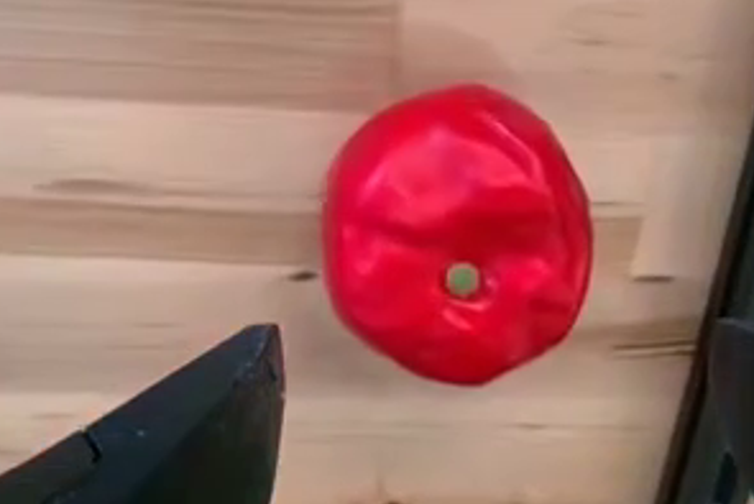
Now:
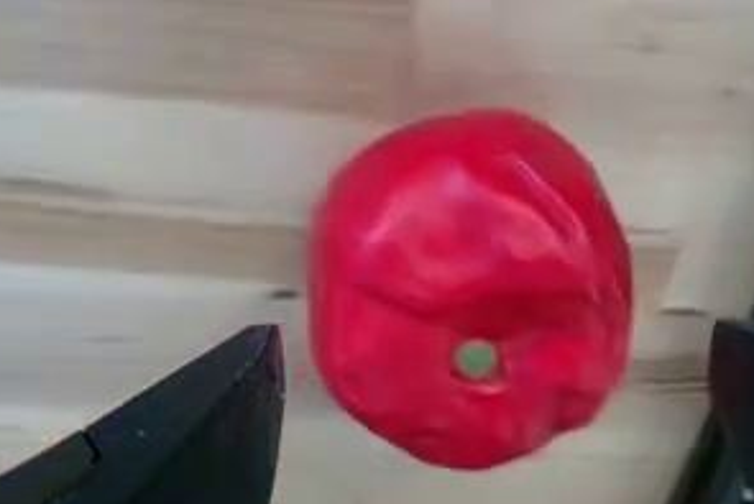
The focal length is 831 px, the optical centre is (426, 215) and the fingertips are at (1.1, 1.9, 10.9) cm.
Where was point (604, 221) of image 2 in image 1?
[561, 160]
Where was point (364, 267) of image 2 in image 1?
[365, 206]
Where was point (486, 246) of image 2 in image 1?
[464, 181]
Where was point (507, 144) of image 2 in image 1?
[477, 105]
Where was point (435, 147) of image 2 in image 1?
[419, 113]
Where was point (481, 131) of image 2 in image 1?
[456, 98]
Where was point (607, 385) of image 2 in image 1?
[574, 298]
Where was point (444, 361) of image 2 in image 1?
[436, 281]
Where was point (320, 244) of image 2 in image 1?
[332, 195]
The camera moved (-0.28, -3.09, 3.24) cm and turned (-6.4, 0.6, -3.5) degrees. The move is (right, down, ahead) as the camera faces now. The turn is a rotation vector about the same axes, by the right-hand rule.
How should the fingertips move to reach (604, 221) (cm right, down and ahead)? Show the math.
Match in image 1: (561, 160)
Lens distortion: small
Corrected for the turn = (561, 160) rotated by (6.4, -0.6, 3.5) degrees = (560, 74)
Parallax in y = 74 − 221 = -147 px
Pixels from centre = 74 − 215 = -141 px
Depth = (focal length × move down − pixels from centre × move ahead) / parallax = (831 × (-3.09) − (-141) × 3.24) / (-147) = (-2567.79 − (-456.84)) / (-147) = -2110.95 / (-147) = 14.4 cm
Right of the camera = (x − centre x) × depth / focal length = (604 − 426) × 14.4 / 831 = 3.1 cm
Down from the camera = (y − centre y) × depth / focal length = (221 − 215) × 14.4 / 831 = 0.1 cm
Offset = (right, down, depth) − fingertips = (3.1, 0.1, 14.4) − (1.1, 1.9, 10.9) = (2.0, -1.8, 3.5) cm
Would closing now pinch that exact spot? no
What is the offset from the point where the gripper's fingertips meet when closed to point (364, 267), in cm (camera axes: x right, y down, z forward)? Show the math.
Match in image 1: (365, 206)
Lens distortion: small
Corrected for the turn = (365, 206) rotated by (6.4, -0.6, 3.5) degrees = (359, 109)
Parallax in y = 109 − 267 = -158 px
Pixels from centre = 109 − 215 = -106 px
Depth = (focal length × move down − pixels from centre × move ahead) / parallax = (831 × (-3.09) − (-106) × 3.24) / (-158) = (-2567.79 − (-343.44)) / (-158) = -2224.35 / (-158) = 14.1 cm
Right of the camera = (x − centre x) × depth / focal length = (364 − 426) × 14.1 / 831 = -1.1 cm
Down from the camera = (y − centre y) × depth / focal length = (267 − 215) × 14.1 / 831 = 0.9 cm
Offset = (right, down, depth) − fingertips = (-1.1, 0.9, 14.1) − (1.1, 1.9, 10.9) = (-2.2, -1.0, 3.2) cm
Would closing now pinch that exact spot? no
